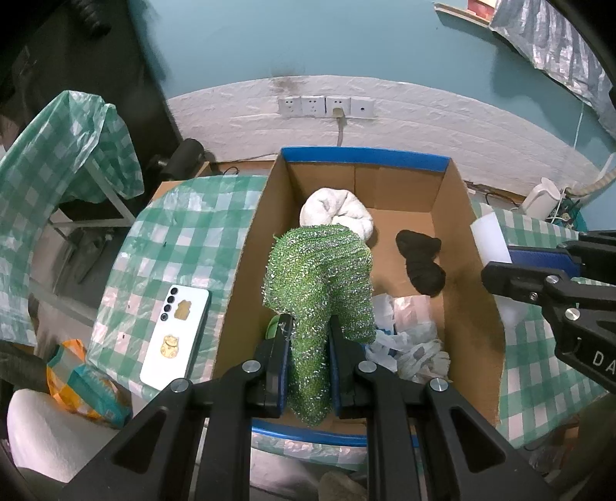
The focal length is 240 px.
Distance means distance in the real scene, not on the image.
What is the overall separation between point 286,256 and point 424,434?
9.2cm

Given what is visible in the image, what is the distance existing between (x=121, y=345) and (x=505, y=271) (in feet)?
1.48

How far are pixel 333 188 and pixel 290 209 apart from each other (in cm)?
6.9

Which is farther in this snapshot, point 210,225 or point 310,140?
point 310,140

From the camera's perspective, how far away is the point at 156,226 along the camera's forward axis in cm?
37.2

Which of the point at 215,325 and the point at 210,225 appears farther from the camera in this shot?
the point at 210,225

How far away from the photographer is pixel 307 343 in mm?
89

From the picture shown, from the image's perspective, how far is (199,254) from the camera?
352 millimetres

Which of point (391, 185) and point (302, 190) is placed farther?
point (302, 190)

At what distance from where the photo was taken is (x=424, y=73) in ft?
1.64

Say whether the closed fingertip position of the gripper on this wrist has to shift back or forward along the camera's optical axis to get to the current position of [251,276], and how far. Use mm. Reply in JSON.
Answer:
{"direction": "forward", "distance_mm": 91}

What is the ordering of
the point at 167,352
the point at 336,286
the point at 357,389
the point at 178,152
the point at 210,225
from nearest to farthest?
the point at 357,389, the point at 336,286, the point at 167,352, the point at 210,225, the point at 178,152

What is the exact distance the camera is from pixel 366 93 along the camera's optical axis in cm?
62.1

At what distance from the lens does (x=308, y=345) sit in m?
0.09

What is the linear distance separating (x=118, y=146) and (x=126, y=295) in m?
0.37

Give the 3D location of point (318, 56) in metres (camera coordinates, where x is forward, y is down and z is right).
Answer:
(0.535, -0.632, 0.037)

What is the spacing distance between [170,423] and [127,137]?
1.990ft

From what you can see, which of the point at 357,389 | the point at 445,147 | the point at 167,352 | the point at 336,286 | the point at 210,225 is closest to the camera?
the point at 357,389

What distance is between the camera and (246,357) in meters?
0.21

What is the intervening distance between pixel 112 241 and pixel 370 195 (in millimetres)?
1199

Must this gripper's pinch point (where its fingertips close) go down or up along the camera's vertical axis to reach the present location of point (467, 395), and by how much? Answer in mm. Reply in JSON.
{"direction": "down", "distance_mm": 95}

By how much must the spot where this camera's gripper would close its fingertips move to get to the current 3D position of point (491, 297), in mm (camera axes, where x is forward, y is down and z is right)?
(26, -2, 160)

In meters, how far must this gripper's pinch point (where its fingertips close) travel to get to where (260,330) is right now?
0.13

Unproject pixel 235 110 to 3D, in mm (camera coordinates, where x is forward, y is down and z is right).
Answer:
(747, -573, -273)

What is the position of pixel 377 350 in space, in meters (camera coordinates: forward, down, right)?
(0.216, 0.091, 0.071)

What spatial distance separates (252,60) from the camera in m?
0.56

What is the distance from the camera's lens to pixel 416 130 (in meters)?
0.69
